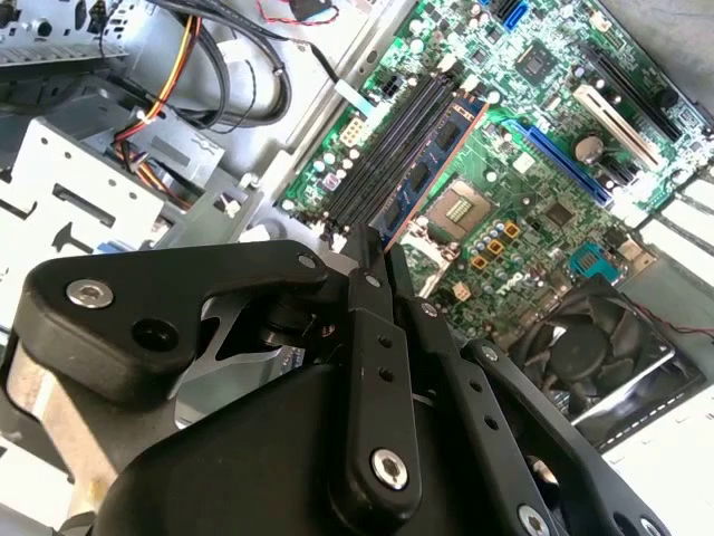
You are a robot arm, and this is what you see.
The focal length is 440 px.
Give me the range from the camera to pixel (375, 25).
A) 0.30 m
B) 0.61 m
A
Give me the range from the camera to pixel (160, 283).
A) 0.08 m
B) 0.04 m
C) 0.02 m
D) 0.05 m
A
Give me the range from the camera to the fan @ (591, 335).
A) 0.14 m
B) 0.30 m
B
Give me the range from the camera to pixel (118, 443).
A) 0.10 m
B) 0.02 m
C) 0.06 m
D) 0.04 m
C
